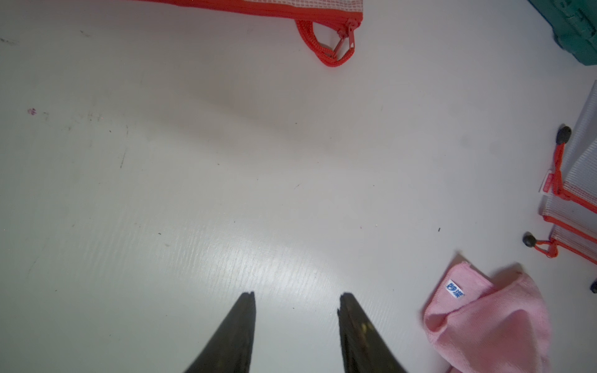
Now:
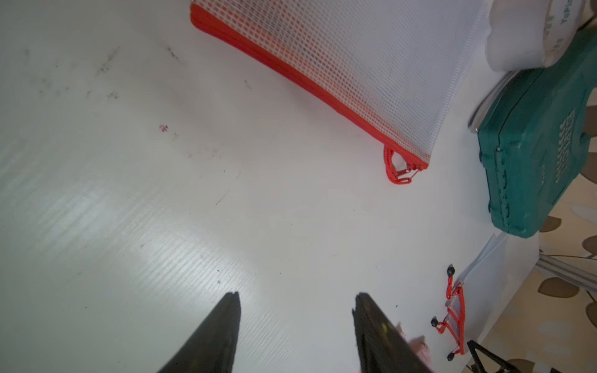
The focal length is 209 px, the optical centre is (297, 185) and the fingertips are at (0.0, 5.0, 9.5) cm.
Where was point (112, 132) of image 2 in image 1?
out of view
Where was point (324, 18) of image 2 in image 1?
out of view
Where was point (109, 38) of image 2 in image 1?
out of view
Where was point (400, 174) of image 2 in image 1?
[337, 50]
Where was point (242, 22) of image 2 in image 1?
out of view
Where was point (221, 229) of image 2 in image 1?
[139, 191]
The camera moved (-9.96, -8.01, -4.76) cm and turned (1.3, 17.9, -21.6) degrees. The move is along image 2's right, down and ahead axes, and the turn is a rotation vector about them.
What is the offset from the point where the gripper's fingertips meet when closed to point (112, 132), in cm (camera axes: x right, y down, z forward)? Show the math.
Same point in image 1: out of view, so can't triangulate
Depth ≈ 12.1 cm
Right of the camera ≈ -10.8 cm
Down from the camera ≈ -2.9 cm
Offset = (right, down, depth) − fingertips = (-10.8, -2.9, 12.1) − (0.0, 5.0, 9.5) = (-10.8, -7.9, 2.6) cm
Would closing now pinch that exact spot? no
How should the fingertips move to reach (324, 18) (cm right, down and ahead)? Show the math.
Same point in image 1: out of view, so can't triangulate
Depth ≈ 15.0 cm
Right of the camera ≈ 2.0 cm
Down from the camera ≈ -11.3 cm
Offset = (right, down, depth) − fingertips = (2.0, -11.3, 15.0) − (0.0, 5.0, 9.5) = (2.0, -16.3, 5.5) cm
Would closing now pinch that exact spot? no
